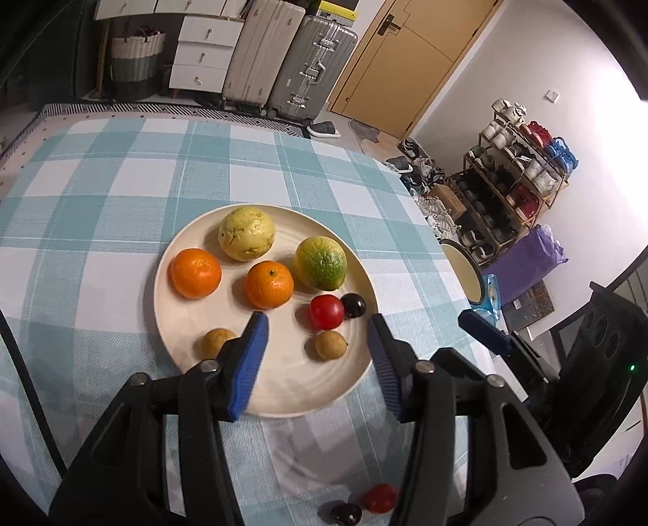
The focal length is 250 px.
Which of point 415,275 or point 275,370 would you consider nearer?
point 275,370

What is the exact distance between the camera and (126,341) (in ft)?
0.466

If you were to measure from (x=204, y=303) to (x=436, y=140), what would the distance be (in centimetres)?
245.2

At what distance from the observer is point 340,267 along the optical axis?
0.217m

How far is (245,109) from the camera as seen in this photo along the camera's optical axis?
4.293 feet

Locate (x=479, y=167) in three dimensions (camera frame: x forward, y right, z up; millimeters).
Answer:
(1338, 1081, 574)

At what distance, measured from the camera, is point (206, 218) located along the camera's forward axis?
210 mm

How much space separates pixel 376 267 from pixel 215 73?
4.813ft

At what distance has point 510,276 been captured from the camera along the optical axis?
1148 millimetres

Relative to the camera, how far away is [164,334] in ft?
0.458

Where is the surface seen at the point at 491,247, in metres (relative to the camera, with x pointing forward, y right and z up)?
(1.343, 1.131, 0.040)

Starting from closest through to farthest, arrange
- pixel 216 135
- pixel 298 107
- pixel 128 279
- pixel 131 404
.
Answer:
pixel 131 404, pixel 128 279, pixel 216 135, pixel 298 107

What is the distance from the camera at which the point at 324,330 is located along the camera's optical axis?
0.208 metres

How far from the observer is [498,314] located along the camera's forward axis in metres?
0.875

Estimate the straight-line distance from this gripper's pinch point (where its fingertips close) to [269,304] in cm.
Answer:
7.4

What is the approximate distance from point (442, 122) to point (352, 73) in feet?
3.186

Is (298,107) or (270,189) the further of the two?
(298,107)

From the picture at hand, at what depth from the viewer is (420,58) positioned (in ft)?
5.022

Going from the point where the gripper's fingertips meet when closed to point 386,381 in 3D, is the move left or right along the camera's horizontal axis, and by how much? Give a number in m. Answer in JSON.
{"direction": "right", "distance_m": 0.026}

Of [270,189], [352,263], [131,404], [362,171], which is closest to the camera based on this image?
[131,404]

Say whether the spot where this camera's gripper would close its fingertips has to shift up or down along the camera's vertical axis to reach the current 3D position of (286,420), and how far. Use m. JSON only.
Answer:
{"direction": "down", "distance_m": 0.096}

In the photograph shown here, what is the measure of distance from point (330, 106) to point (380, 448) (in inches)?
88.59

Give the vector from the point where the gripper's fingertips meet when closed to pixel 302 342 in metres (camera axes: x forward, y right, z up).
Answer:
(0.075, -0.013, -0.042)

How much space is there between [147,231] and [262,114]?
1432 millimetres

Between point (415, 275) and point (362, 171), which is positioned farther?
point (362, 171)

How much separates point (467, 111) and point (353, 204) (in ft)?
7.099

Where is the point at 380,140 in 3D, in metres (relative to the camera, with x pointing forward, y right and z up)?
(1.977, 0.552, 0.989)
